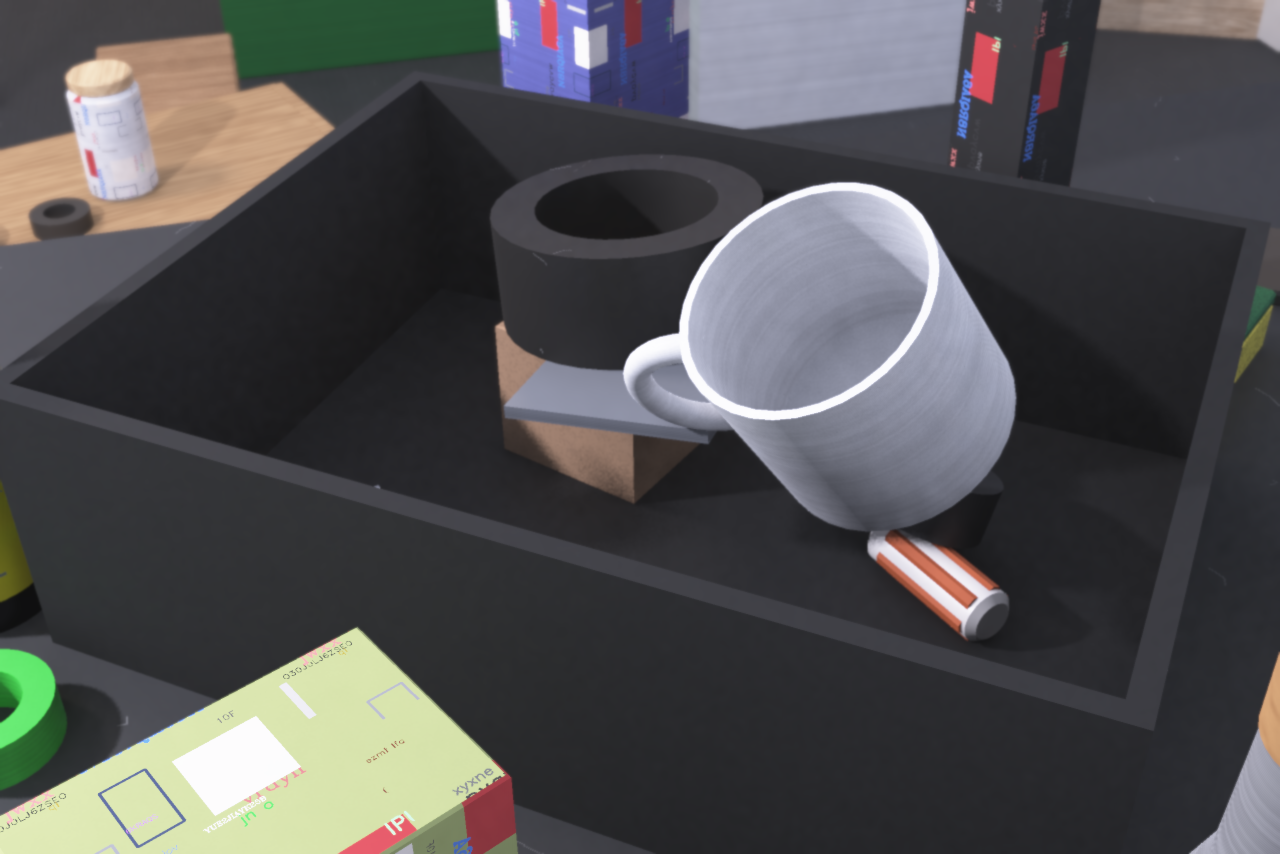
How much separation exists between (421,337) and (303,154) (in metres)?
0.13

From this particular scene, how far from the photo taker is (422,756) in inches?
13.63

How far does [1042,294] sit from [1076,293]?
0.01 metres

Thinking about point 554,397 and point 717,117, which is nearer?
point 554,397

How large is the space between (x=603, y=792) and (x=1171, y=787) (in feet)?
0.66

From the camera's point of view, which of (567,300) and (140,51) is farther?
(140,51)

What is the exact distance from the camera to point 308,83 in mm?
3009

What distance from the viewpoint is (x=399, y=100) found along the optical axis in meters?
0.74

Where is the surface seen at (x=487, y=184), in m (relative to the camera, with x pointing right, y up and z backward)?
(-0.076, 0.120, -0.768)

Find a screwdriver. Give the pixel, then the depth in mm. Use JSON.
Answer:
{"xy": [942, 582], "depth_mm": 595}

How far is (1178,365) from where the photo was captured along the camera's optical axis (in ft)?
2.19

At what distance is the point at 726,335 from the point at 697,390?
0.06 metres

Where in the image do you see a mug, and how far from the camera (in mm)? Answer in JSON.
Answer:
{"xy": [824, 334], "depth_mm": 570}

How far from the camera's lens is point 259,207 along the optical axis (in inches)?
25.68

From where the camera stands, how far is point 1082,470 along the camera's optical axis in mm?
686

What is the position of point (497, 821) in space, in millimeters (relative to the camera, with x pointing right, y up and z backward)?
(-32, -88, -346)

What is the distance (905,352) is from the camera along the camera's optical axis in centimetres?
46.2

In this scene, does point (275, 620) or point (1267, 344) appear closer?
point (275, 620)

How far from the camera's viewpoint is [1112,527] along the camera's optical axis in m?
0.65
